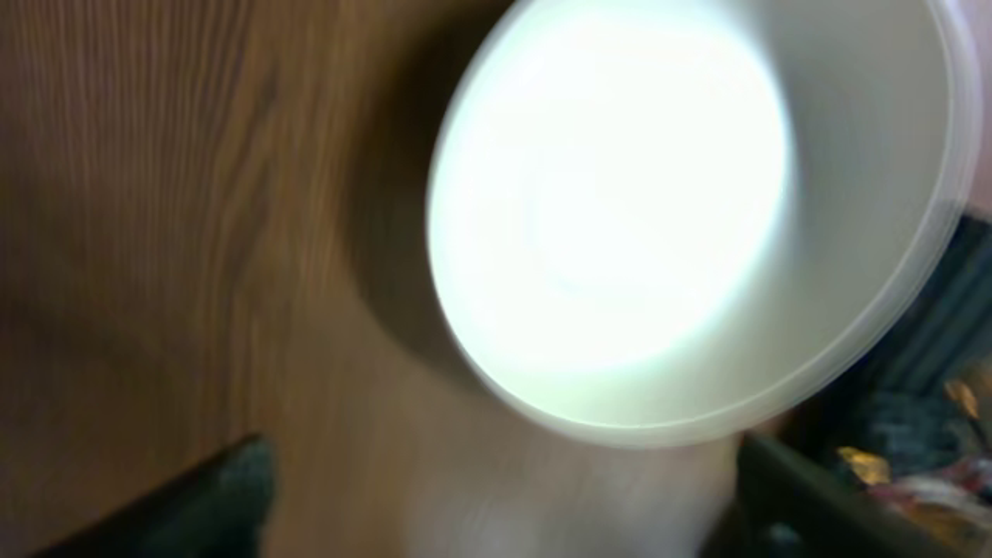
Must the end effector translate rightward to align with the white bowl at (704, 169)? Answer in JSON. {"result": true}
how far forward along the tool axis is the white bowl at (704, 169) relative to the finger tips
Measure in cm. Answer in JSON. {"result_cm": 16.4}
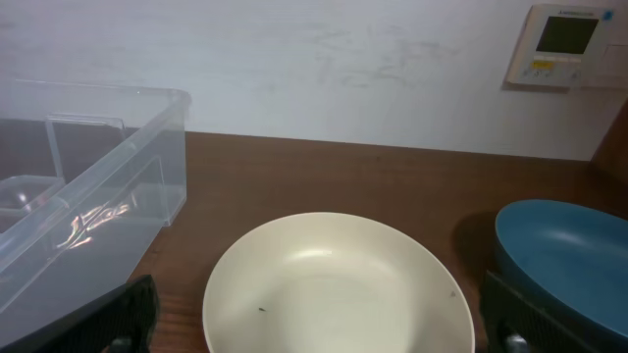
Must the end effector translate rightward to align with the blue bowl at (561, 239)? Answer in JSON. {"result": true}
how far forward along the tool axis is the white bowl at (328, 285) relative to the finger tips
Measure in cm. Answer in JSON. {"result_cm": 16.4}
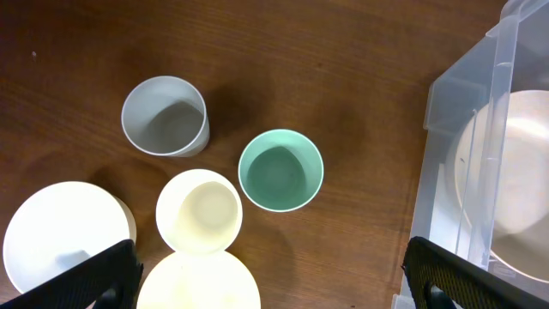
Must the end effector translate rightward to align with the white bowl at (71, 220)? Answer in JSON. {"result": false}
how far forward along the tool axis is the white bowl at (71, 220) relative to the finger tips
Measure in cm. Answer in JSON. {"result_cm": 18.0}
